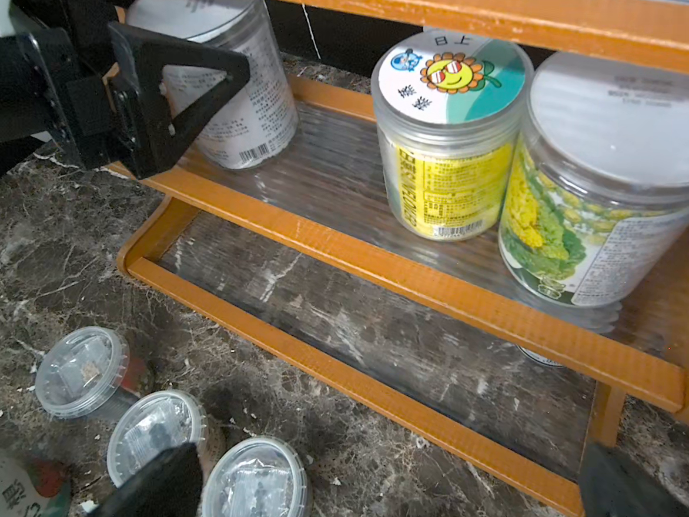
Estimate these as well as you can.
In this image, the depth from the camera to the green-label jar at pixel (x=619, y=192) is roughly 15cm.
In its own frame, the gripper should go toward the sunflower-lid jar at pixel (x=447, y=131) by 3cm right and 5cm up.
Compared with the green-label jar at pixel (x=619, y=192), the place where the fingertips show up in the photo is lower.
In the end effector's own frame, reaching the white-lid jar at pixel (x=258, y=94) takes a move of 9cm left, 5cm up and 23cm forward.
